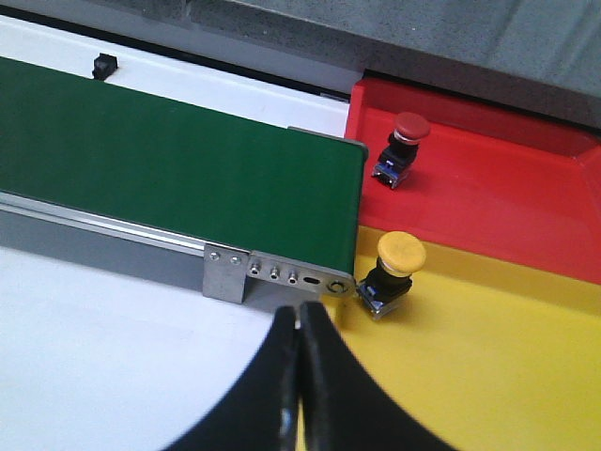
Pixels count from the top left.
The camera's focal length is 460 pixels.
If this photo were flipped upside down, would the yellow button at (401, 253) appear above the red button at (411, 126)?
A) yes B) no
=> A
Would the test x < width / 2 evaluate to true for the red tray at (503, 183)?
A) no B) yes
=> A
